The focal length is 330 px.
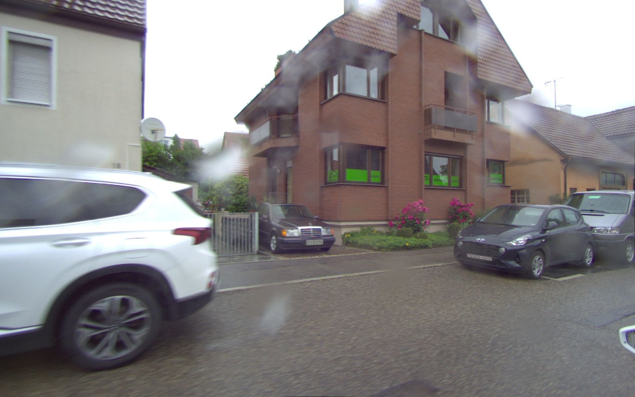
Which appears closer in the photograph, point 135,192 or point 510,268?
point 135,192

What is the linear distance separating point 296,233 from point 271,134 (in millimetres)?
6917

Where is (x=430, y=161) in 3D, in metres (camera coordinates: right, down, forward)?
(4.54, -1.56, 13.42)

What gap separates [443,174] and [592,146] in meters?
14.4

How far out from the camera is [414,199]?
38.2 feet

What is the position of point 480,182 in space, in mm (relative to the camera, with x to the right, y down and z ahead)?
(7220, -777, 14666)

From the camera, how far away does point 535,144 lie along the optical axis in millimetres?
18879

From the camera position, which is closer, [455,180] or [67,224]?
[67,224]

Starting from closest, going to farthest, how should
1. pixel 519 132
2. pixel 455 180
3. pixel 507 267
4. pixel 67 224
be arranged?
pixel 67 224 → pixel 507 267 → pixel 455 180 → pixel 519 132

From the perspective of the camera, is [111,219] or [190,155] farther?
[190,155]

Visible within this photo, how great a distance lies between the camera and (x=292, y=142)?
14136 mm

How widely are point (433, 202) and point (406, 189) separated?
1573 millimetres

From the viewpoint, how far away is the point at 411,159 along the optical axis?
12.8 meters

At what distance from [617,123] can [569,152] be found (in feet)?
36.9

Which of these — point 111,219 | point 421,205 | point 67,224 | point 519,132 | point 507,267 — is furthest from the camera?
point 519,132

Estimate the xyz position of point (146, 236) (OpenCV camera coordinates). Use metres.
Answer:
(-1.59, 0.32, 2.99)

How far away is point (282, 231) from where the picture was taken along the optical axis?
8741 millimetres

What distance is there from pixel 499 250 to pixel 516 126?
16551 millimetres

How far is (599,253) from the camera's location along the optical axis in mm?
9600

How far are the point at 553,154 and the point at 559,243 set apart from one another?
45.1ft

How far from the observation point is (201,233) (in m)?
3.36

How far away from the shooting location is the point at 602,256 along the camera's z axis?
30.2 feet

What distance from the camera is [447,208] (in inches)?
532
